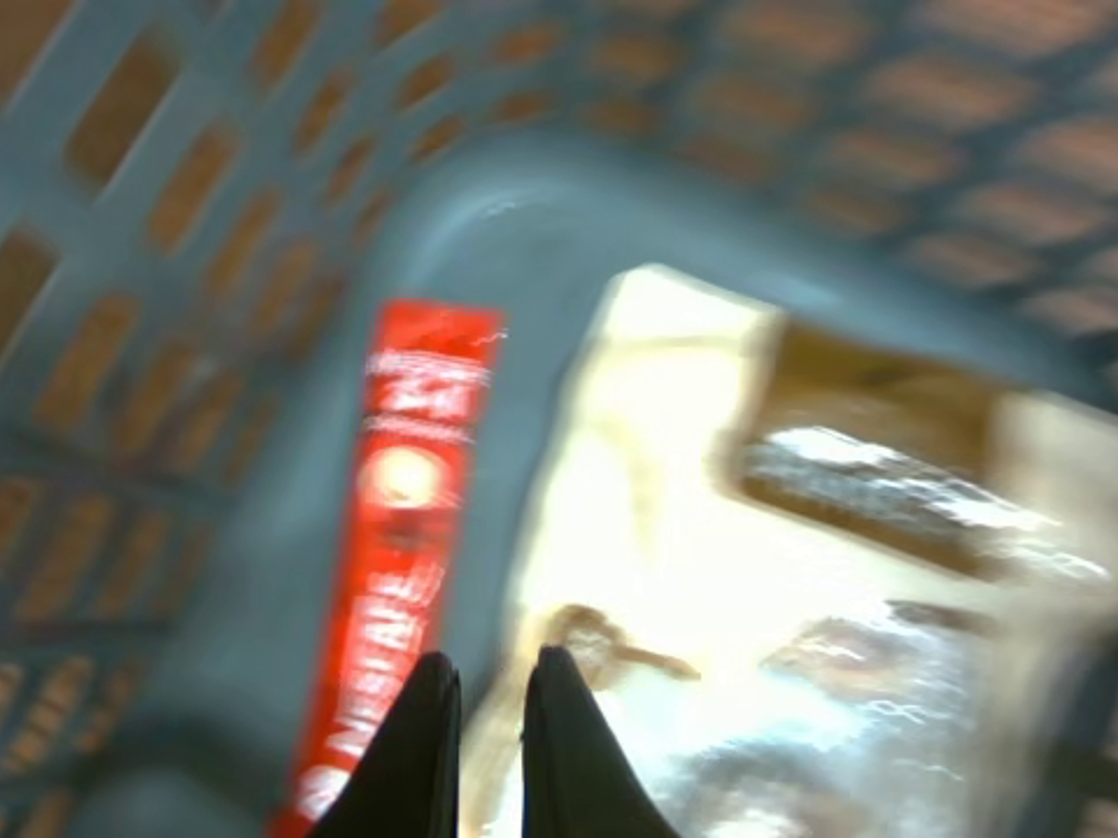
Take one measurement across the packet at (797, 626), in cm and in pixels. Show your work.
Actual span ≈ 14.7 cm
Edges: (525, 538), (1050, 709)
Span in pixels = √((1050 − 525)² + (709 − 538)²) = 552 px
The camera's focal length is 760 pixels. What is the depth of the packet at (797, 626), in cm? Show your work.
Depth = focal length × actual span ÷ span in pixels = 760 × 14.7 ÷ 552 = 20.2 cm
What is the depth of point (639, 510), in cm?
20.9
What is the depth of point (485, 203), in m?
0.222
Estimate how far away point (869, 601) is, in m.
0.204
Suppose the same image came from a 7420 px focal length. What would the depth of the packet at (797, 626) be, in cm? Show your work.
Depth = focal length × actual span ÷ span in pixels = 7420 × 14.7 ÷ 552 = 197.6 cm
